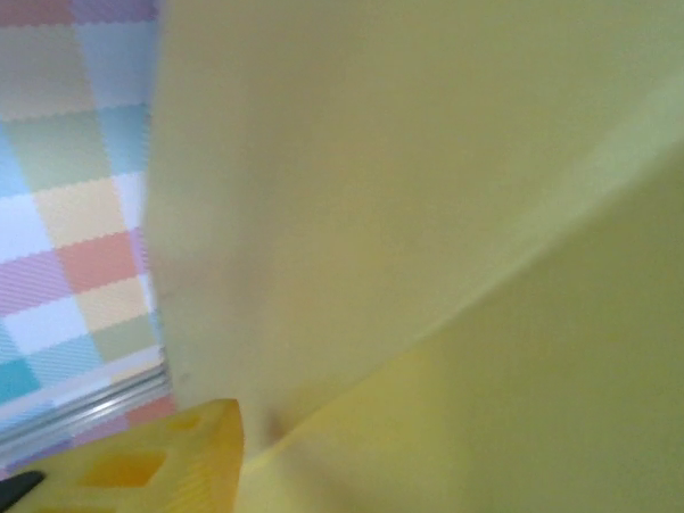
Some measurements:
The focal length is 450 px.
camera to the surface at (21, 269) distance pls
In millimetres, please. No need to be exact.
about 555 millimeters
the surface at (148, 40) vs the surface at (99, 430), which is further away
the surface at (99, 430)
Find the depth of the surface at (117, 192). In millimetres, please. No need to be exact.
about 561 millimeters
What's the z-distance of the surface at (74, 148) from the camera in millimetres? No need to be exact.
about 498 millimeters
Need depth of the surface at (62, 415) from the camera. In millimetres, please. No need to be exact.
about 743 millimeters
In three-dimensional space, how far apart are the surface at (21, 269) and the surface at (139, 137) in millimetres? No need to be exact.
about 226 millimeters
camera to the surface at (139, 137) distance pls
In millimetres, please. No need to be exact.
about 530 millimeters
